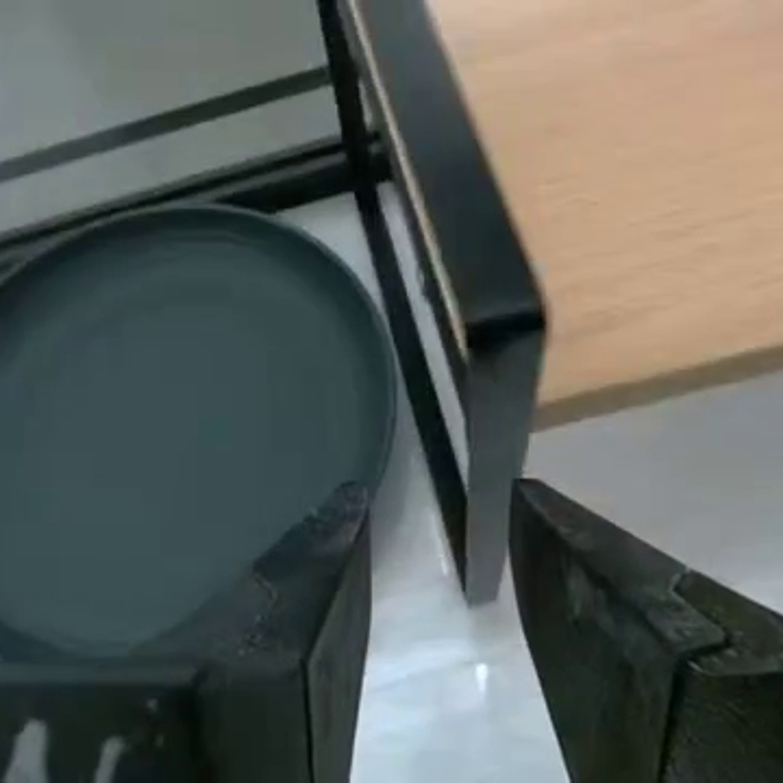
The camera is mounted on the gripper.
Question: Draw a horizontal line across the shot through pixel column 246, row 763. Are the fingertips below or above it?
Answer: above

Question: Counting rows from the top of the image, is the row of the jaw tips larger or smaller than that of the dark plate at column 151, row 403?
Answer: larger

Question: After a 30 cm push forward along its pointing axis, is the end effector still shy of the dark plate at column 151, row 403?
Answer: no

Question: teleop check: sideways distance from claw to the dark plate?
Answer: left by 10.6 cm

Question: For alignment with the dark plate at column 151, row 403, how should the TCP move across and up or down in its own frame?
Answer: left by 10.6 cm, down by 4.7 cm

